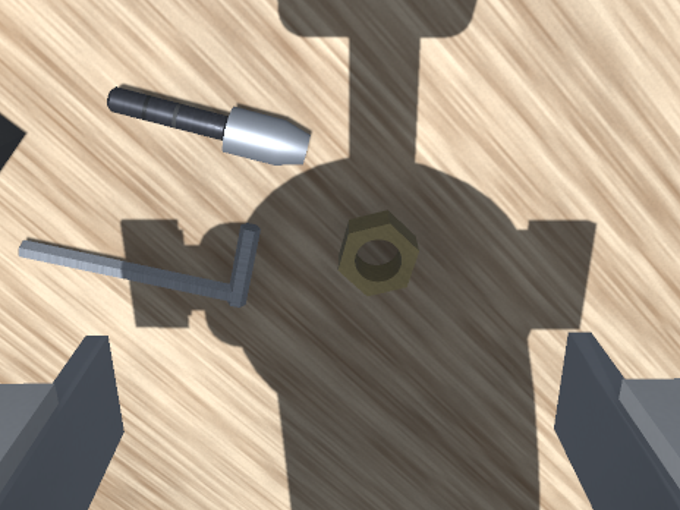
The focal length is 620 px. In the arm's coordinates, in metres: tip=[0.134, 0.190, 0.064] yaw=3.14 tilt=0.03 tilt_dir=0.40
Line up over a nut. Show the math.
Nut: at (383, 273)
Spot straight below the gripper: (342, 270)
Offset right in the picture ≈ 0.012 m
Offset up in the picture ≈ -0.004 m
Picture right, in the arm's axes = (cos(yaw), sin(yaw)) = (cos(3.14), sin(3.14)) = (-1.000, 0.002)
Picture up, in the arm's axes = (-sin(yaw), cos(yaw)) = (-0.002, -1.000)
Move = offset right × picture right + offset up × picture up = 0.012 × (-1.000, 0.002) + (-0.004) × (-0.002, -1.000) = (-0.012, 0.004) m
Target = tip + move = (0.134, 0.190) + (-0.012, 0.004) = (0.122, 0.194) m
Distance to move = √((-0.012)² + 0.004²) = 0.013 m
Lined up already (within 0.02 m)? 0.013 < 0.02, so yes
